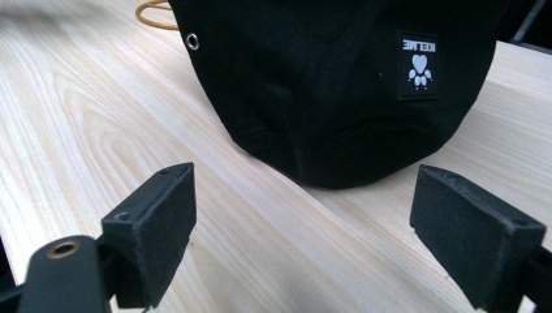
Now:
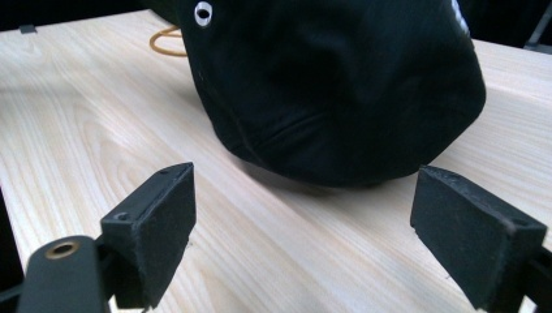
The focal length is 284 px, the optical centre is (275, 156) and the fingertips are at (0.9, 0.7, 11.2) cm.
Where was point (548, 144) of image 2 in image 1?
[542, 140]
